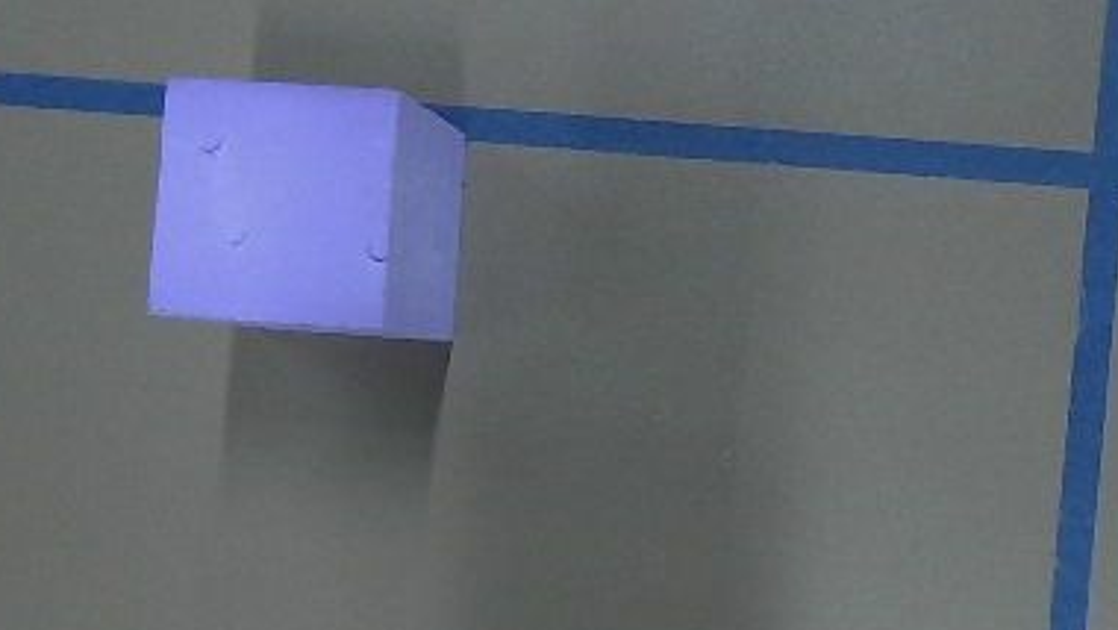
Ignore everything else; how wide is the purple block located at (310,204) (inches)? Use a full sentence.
Measured across, the purple block located at (310,204) comes to 3.1 inches.
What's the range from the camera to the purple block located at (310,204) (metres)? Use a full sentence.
Measured from the camera, the purple block located at (310,204) is 0.339 metres away.
